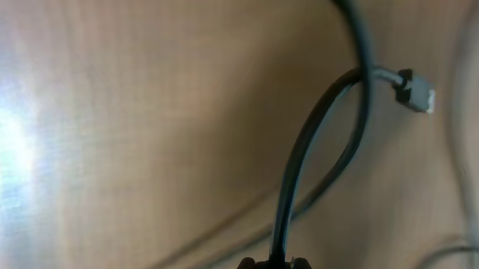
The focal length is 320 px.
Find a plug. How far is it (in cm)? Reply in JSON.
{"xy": [414, 90], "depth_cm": 19.9}
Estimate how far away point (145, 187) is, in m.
0.145
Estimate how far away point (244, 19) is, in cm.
14.7
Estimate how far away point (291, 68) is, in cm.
16.3
